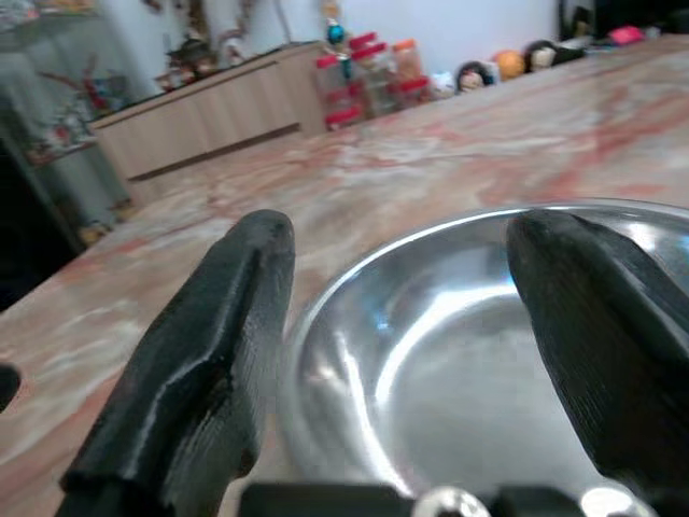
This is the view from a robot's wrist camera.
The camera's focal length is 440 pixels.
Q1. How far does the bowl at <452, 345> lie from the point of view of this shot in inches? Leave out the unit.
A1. 7.8

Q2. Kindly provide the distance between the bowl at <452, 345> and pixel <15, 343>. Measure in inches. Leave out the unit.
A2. 15.9

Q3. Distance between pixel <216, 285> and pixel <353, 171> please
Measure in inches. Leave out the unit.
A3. 19.1

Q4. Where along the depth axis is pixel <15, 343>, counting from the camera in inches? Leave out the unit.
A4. 15.5

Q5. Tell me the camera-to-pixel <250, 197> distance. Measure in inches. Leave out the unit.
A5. 23.1

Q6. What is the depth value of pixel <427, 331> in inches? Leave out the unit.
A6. 7.9

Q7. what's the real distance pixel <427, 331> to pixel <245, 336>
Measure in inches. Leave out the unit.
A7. 5.9

